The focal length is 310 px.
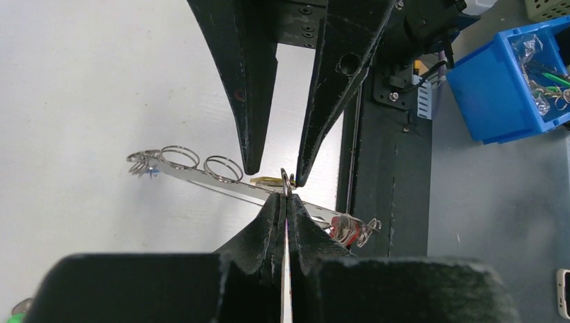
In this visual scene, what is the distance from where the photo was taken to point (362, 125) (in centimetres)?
45.8

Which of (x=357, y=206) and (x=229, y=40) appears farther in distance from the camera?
(x=357, y=206)

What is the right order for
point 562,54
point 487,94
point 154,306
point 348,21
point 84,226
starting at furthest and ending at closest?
point 562,54 > point 487,94 > point 84,226 > point 348,21 > point 154,306

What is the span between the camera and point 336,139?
1.452 ft

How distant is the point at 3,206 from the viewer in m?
0.310

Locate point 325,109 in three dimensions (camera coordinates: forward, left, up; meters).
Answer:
(0.133, -0.018, 0.023)

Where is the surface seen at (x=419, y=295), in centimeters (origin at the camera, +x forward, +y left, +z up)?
(3.0, -1.4, -1.4)

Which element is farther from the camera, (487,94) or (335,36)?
(487,94)

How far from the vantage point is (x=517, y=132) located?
447 millimetres

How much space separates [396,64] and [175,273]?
517 mm

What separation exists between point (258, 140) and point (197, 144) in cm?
23.5

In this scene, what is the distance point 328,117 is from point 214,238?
0.274m

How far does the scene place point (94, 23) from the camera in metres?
0.371

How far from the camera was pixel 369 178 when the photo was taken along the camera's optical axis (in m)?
0.445

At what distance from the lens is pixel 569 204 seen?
572 mm

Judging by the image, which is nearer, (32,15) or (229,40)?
(229,40)

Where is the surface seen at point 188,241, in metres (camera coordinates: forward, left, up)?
(0.356, 0.111, -0.092)

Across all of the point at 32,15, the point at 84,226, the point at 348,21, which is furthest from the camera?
the point at 32,15

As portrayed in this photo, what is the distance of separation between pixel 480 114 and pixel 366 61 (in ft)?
1.559

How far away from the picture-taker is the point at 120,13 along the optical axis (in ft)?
1.256

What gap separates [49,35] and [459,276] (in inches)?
18.10

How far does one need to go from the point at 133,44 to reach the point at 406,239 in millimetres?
451

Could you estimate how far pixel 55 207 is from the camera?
1.062 feet
